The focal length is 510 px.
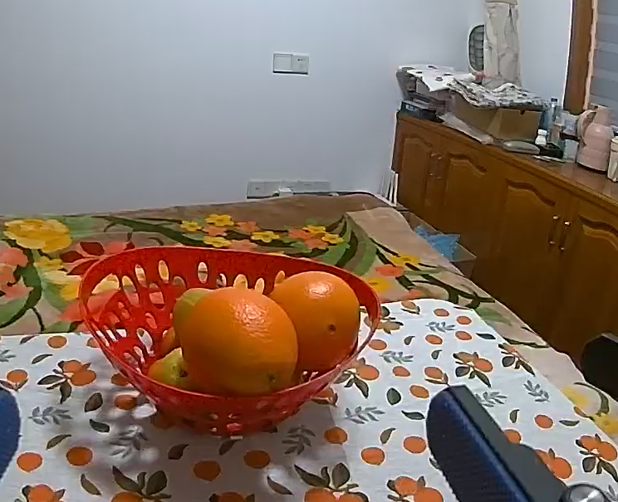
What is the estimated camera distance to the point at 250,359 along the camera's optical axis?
12.30 inches

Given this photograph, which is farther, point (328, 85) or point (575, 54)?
point (328, 85)

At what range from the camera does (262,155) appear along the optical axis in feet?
7.802

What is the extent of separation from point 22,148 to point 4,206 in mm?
292

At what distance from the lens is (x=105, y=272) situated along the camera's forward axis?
1.412 feet

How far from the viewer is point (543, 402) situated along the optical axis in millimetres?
478

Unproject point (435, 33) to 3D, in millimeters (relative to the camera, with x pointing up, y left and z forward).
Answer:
(1108, -688, 2423)

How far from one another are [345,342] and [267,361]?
0.288 feet

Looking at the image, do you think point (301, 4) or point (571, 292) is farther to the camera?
point (301, 4)

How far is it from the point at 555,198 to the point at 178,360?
1582mm

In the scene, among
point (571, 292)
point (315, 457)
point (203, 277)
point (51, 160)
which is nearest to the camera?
point (315, 457)

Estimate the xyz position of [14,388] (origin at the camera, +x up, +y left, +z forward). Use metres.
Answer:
(-0.128, 0.262, 0.395)

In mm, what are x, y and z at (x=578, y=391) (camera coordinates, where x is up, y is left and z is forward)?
(-285, -569, 927)

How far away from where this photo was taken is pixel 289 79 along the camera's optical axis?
2.265 meters

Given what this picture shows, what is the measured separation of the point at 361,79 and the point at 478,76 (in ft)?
1.873

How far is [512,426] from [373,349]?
17.4 cm

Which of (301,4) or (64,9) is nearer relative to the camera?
(64,9)

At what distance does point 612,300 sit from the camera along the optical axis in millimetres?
1390

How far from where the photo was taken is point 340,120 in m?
2.445

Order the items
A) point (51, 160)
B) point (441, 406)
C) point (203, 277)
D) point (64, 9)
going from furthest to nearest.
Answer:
point (51, 160), point (64, 9), point (203, 277), point (441, 406)

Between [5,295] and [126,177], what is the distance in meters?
1.274

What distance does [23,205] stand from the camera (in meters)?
2.040

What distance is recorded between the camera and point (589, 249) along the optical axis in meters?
1.479
